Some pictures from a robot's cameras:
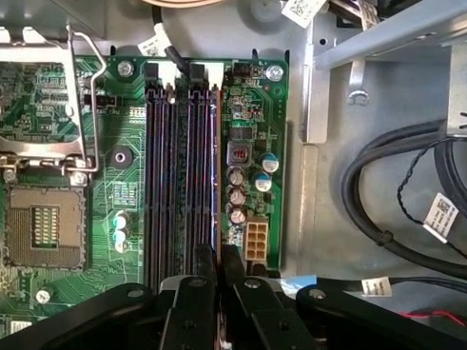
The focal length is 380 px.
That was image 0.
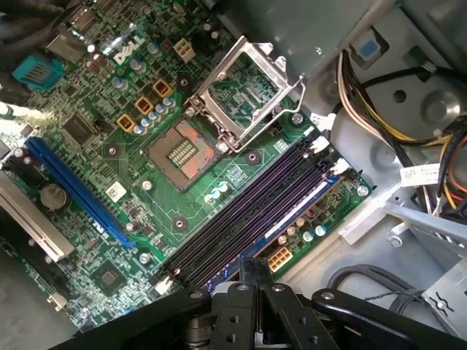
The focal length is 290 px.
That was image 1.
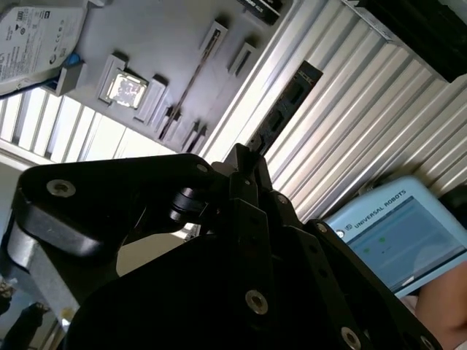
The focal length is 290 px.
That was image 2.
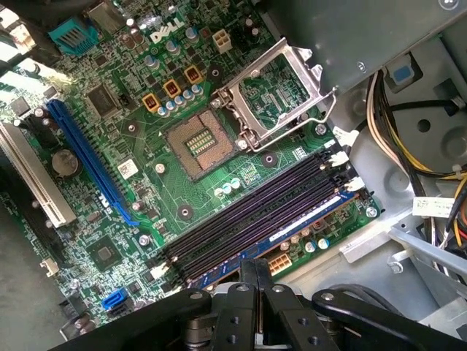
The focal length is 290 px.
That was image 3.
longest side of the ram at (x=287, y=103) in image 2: 4.6 centimetres
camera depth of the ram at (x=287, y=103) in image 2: 13.1 centimetres
